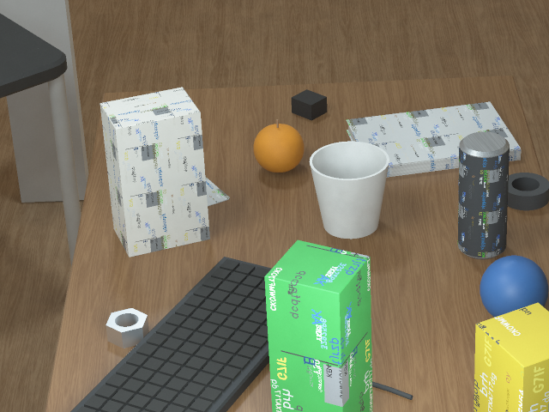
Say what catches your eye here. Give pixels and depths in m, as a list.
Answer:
- nut (127, 328): 1.679 m

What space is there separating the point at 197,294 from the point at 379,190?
9.57 inches

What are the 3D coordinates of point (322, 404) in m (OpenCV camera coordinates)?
(0.043, 0.178, 1.477)

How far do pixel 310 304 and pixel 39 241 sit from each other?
170.9 cm

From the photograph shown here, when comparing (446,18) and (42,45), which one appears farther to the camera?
(446,18)

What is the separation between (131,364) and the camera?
163.3 centimetres

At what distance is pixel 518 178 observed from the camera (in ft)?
6.26

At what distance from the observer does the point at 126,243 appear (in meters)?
1.83

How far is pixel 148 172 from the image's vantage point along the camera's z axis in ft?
5.87

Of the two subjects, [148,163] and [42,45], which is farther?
[42,45]

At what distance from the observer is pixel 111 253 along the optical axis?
1.84 metres

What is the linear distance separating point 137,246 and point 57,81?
2.987 ft

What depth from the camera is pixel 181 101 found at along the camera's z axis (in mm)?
1798

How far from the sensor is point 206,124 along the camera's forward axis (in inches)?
82.62

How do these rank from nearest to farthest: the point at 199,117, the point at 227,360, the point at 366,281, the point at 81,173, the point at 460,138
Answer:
1. the point at 366,281
2. the point at 227,360
3. the point at 199,117
4. the point at 460,138
5. the point at 81,173

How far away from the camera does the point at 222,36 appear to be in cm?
381.7

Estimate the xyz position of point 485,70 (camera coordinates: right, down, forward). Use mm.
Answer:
(462, -295, 3601)

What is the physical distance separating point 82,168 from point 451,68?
91.9cm
